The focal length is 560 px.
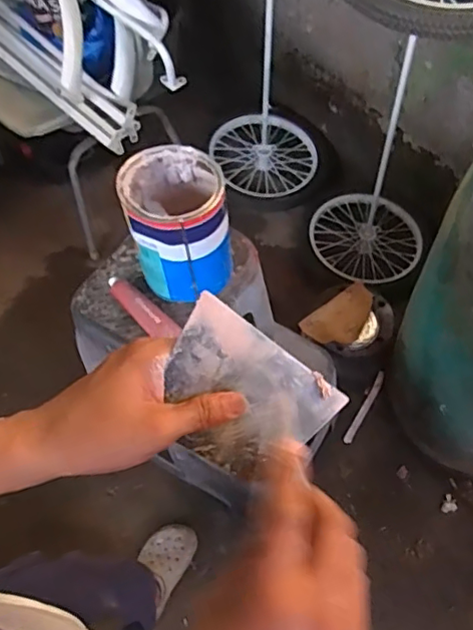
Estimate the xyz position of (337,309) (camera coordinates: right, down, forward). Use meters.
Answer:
(0.294, -0.007, 1.613)

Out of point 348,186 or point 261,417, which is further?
point 348,186

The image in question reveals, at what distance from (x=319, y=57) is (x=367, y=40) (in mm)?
182

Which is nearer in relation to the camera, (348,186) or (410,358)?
(410,358)

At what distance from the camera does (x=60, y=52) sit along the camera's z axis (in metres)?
1.66

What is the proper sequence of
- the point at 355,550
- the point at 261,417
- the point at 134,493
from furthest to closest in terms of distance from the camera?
the point at 134,493 → the point at 261,417 → the point at 355,550

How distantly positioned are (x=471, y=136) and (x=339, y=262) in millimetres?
527

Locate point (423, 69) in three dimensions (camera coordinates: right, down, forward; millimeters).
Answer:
(535, -672, 1657)

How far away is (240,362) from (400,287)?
146.6cm

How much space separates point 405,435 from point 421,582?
415 millimetres

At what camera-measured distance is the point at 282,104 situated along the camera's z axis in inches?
84.74

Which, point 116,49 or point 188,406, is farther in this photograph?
point 116,49

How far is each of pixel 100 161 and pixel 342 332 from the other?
1.01 meters

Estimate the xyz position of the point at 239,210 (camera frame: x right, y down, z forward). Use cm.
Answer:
(2.4, -32.6, 197.8)

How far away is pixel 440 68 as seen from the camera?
1.60 meters

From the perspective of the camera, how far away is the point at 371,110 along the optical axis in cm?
193.6

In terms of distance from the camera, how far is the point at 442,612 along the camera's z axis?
1.25 m

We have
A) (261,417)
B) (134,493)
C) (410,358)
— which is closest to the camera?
(261,417)

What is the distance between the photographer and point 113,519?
59.74 inches

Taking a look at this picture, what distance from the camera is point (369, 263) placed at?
72.50 inches

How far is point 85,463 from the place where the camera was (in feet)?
1.21

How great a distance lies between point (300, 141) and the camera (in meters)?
2.09

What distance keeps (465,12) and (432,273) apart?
45.6cm
